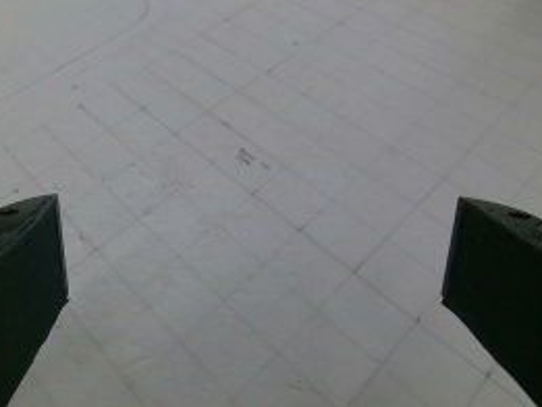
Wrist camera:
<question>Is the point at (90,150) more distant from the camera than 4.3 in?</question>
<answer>yes</answer>
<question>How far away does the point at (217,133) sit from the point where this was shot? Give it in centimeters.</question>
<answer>19.8 cm</answer>
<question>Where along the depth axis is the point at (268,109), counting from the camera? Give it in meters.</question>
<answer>0.210 m</answer>
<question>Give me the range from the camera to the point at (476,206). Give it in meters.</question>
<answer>0.095 m</answer>
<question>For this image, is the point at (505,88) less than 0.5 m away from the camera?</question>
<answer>yes</answer>
